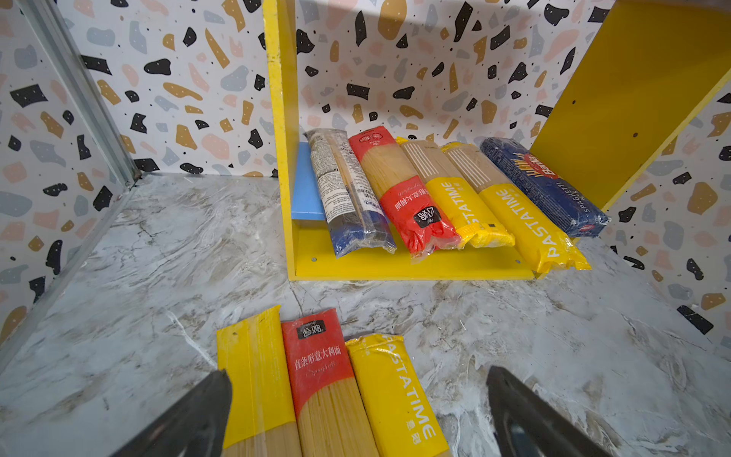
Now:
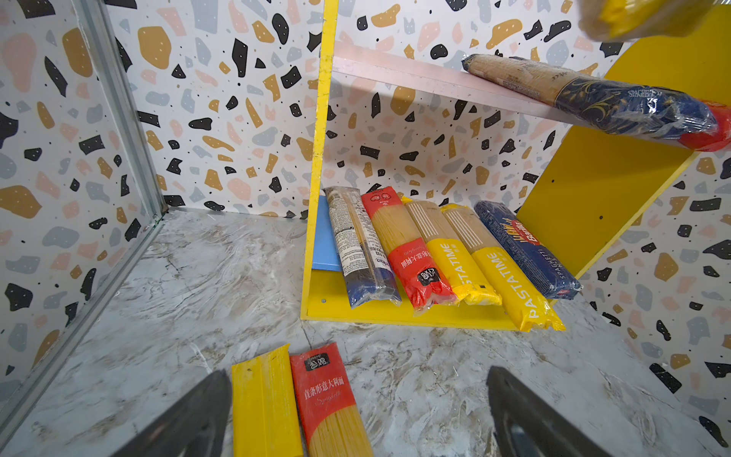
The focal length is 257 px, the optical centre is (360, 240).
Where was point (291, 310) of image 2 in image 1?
[278, 271]
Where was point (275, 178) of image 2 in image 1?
[254, 131]
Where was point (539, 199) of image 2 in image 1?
[556, 128]
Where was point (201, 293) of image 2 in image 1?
[178, 259]
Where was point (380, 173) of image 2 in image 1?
[372, 116]
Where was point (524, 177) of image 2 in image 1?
[537, 111]
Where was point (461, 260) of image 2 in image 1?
[465, 198]
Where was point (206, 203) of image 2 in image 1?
[182, 166]
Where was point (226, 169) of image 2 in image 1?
[197, 123]
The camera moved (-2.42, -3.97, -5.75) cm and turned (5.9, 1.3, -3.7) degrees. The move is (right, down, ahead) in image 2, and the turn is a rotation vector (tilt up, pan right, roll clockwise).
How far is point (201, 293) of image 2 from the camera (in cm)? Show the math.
Same point in image 1: (178, 259)
Lens distortion: small
With the camera's turn undone = (178, 259) rotated by (-5.9, -1.3, 3.7) degrees = (165, 274)
Shift in x = 165 - 201 = -36 px
Pixels from centre = 165 - 360 = -195 px
Depth = (focal length × move right - pixels from centre × move ahead) / shift = (257 × (-2.42) - (-195) × (-5.75)) / (-36) = (-621.94 - 1121.25) / (-36) = -1743.19 / (-36) = 48.4 cm
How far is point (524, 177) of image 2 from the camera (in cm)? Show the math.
Same point in image 1: (537, 111)
Lens distortion: small, but non-square pixels can throw off triangulation
Estimated depth ≈ 77.3 cm
